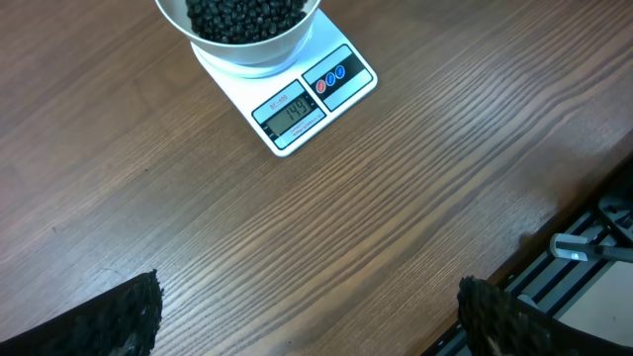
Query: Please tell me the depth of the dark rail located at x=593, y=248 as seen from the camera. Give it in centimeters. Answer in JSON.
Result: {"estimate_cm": 34.3}
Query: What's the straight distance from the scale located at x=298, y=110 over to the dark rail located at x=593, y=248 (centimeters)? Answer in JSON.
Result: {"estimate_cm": 35.6}
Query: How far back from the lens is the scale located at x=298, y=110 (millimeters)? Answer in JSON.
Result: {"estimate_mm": 366}
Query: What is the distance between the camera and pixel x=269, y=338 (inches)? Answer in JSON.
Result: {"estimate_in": 13.4}
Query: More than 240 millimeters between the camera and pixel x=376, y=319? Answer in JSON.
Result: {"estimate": true}
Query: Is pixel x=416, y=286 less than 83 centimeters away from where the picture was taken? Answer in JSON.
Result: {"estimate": true}
